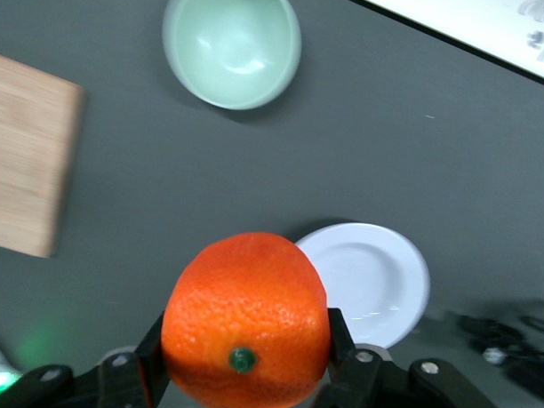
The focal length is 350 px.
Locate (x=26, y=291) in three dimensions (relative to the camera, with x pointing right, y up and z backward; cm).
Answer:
(-35.7, -12.7, -49.7)

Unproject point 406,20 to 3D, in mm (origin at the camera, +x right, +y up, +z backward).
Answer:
(159, 216, -405)

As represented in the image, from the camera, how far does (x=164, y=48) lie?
41.1 cm

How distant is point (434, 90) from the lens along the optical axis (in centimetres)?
43.3

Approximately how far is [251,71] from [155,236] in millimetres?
255

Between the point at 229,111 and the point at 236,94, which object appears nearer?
the point at 236,94

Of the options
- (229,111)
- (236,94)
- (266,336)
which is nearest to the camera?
(266,336)

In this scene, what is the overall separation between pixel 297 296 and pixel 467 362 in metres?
0.586

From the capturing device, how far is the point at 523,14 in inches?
15.64

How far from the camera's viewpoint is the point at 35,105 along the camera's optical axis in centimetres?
41.0

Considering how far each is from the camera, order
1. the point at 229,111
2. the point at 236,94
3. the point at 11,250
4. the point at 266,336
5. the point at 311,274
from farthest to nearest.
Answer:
1. the point at 11,250
2. the point at 229,111
3. the point at 236,94
4. the point at 311,274
5. the point at 266,336

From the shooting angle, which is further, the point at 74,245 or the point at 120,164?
the point at 74,245

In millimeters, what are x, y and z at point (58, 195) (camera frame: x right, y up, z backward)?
(-278, 11, -448)

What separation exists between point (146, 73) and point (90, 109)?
8.4cm

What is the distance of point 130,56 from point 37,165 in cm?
18.0

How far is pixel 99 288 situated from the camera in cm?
50.0

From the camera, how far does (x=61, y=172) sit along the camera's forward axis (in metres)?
0.438

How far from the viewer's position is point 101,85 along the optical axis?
1.378 ft

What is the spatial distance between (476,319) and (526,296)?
0.273 feet

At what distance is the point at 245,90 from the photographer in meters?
0.399

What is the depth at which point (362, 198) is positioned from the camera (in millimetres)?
472

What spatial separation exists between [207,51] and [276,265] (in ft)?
1.123
